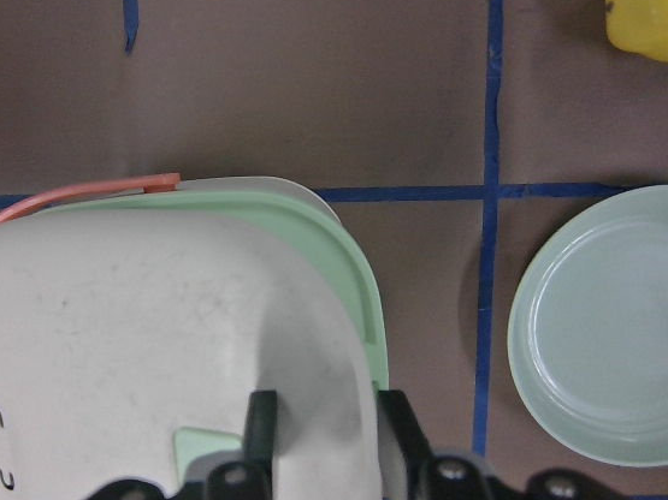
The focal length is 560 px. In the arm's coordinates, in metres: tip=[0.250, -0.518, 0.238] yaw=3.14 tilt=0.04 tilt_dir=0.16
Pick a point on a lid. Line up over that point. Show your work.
Lid: pixel (140, 344)
Where the gripper would land: (327, 425)
Gap right in the picture: about -0.063 m
Gap up in the picture: about 0.015 m
Picture right, in the arm's axes = (cos(yaw), sin(yaw)) = (cos(3.14), sin(3.14)) = (-1.000, 0.002)
Picture up, in the arm's axes = (-sin(yaw), cos(yaw)) = (-0.002, -1.000)
Move = gap right * picture right + gap up * picture up = -0.063 * (-1.000, 0.002) + 0.015 * (-0.002, -1.000) = (0.063, -0.015) m
Goal = tip + move = (0.250, -0.518) + (0.063, -0.015) = (0.313, -0.533) m
Length of the move = sqrt(0.063^2 + (-0.015)^2) = 0.065 m
Lined up before the move (within 0.02 m)? 0.065 >= 0.02, so no
